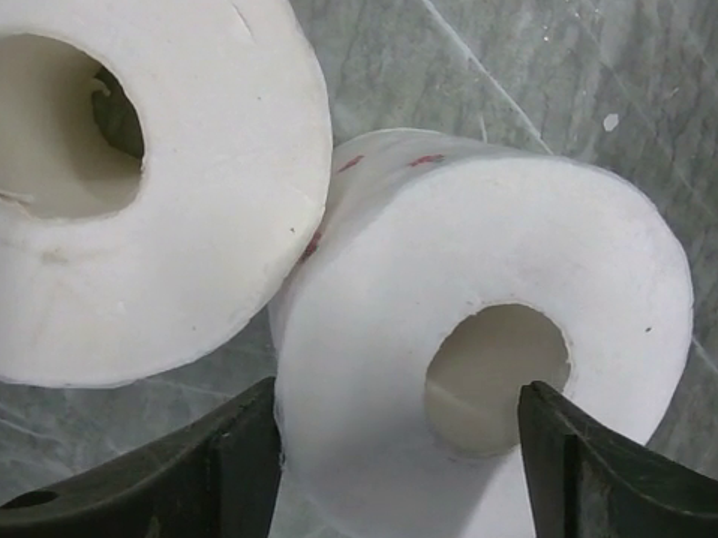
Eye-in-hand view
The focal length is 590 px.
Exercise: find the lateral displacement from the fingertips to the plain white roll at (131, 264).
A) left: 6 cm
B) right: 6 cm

A

